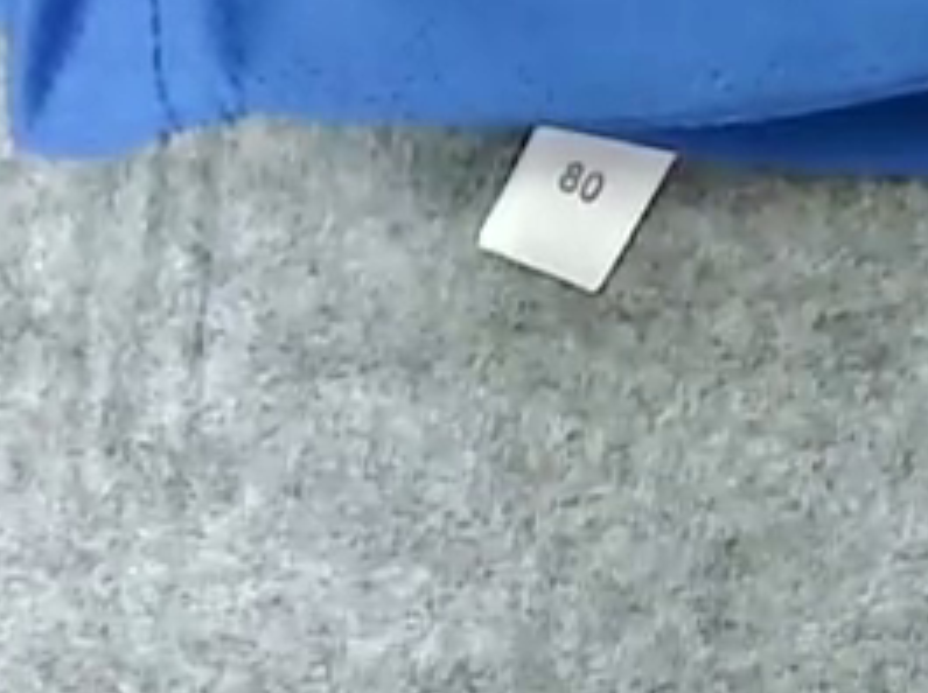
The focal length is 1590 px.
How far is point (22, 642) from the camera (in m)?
0.18
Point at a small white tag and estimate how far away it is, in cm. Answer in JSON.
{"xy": [579, 187], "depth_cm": 15.7}
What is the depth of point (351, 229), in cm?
15.9
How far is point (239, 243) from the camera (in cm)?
15.9
